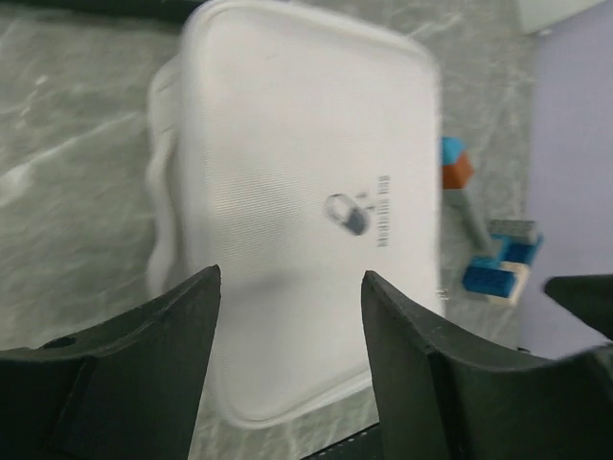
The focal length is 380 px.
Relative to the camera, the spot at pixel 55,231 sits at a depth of 23.4 cm.
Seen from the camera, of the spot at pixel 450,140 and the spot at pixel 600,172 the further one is the spot at pixel 600,172.
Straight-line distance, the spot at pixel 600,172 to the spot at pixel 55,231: 74.1 cm.
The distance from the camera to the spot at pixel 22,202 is 22.3 cm.
